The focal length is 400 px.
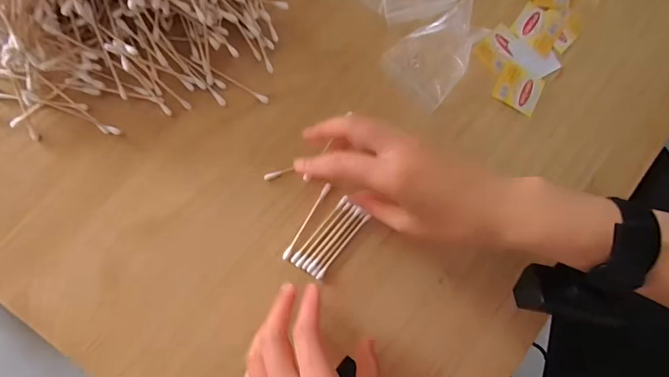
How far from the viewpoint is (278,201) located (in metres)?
0.33

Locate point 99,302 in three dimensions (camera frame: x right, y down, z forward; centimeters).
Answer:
(-18.1, 8.8, 31.0)

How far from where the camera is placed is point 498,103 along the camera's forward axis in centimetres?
36.9

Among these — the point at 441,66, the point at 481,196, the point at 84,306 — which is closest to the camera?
the point at 481,196

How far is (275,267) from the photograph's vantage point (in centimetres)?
32.8

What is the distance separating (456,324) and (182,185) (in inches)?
10.07

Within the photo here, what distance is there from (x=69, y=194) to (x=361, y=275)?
24.2 cm

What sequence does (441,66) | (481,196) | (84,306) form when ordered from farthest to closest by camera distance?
(441,66) → (84,306) → (481,196)

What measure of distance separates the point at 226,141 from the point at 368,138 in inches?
4.91

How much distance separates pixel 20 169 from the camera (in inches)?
12.24

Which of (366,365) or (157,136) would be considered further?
(157,136)

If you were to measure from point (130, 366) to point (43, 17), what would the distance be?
26.0 centimetres

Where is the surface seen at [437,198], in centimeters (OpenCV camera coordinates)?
(6.8, 0.7, 26.7)

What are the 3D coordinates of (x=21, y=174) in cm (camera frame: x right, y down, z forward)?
(-24.2, -1.1, 31.0)

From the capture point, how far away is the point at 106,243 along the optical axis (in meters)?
0.31

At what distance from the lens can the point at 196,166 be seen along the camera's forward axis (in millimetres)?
327

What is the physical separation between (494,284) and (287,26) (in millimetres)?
286

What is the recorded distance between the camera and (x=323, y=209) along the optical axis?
1.101 ft

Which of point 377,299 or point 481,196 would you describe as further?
point 377,299

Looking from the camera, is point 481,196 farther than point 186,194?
No

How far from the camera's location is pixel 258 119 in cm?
33.8

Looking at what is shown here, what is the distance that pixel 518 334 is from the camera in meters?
0.34

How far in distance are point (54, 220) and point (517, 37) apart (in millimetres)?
427
